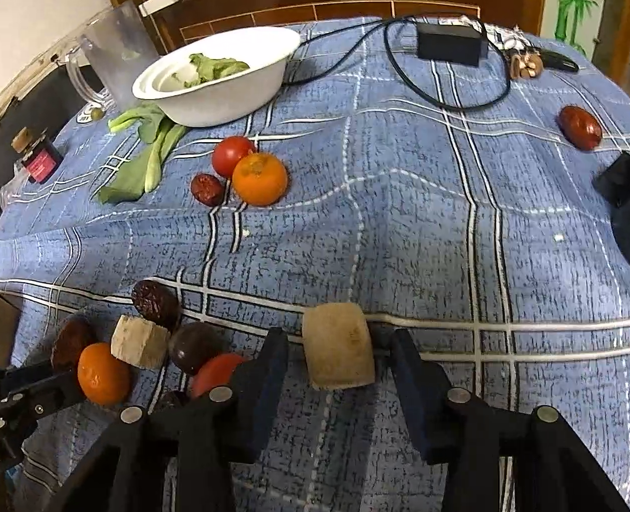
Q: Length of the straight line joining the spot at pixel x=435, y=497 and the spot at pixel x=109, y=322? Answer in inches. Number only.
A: 8
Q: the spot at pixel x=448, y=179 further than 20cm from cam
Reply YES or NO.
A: NO.
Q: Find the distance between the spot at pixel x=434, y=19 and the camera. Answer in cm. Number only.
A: 29
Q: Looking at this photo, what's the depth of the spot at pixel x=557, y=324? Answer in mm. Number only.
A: 107
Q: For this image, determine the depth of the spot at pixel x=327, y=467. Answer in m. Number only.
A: 0.10
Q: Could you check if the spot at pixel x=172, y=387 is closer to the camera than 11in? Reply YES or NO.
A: YES.
